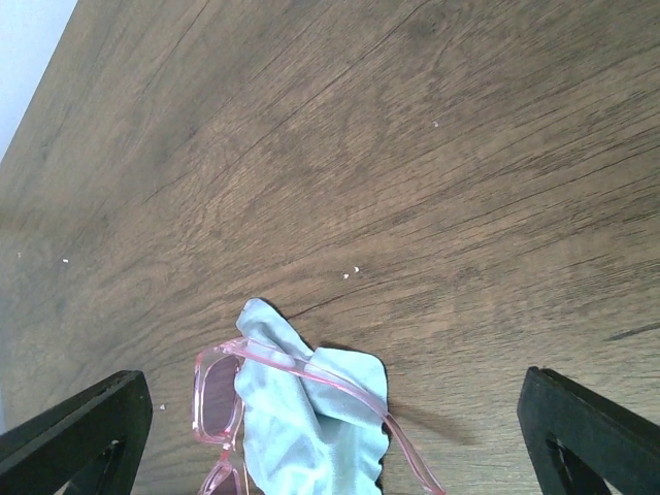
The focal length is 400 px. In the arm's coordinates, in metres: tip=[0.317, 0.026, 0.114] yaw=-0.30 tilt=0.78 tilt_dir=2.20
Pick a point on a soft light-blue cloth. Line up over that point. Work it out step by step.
Soft light-blue cloth: pixel (315, 440)
Where the gripper would land: (479, 326)
Gap right in the picture ≈ -0.083 m
Gap up in the picture ≈ -0.071 m
Picture right, in the arm's axes = (cos(yaw), sin(yaw)) = (cos(-0.30), sin(-0.30)) = (0.955, -0.296)
Picture up, in the arm's axes = (-sin(yaw), cos(yaw)) = (0.296, 0.955)
Move = gap right · picture right + gap up · picture up = -0.083 · (0.955, -0.296) + (-0.071) · (0.296, 0.955) = (-0.100, -0.043) m
Target = tip + move = (0.317, 0.026) + (-0.100, -0.043) = (0.217, -0.017) m
Length of the move = √((-0.100)² + (-0.043)²) = 0.109 m
Lined up before the move (within 0.02 m)? 0.109 ≥ 0.02, so no
